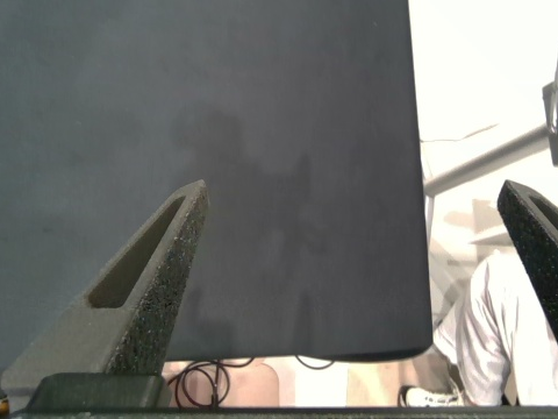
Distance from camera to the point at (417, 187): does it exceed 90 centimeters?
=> No.
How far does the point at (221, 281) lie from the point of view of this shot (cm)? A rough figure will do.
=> Roughly 35 centimeters.
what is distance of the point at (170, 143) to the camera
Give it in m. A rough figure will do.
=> Roughly 0.37 meters.
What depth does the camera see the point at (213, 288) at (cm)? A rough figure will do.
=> Roughly 35 centimeters.
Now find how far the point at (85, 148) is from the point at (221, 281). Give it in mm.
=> Roughly 166 millimeters.
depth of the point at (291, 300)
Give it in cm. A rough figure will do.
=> Roughly 36 centimeters.
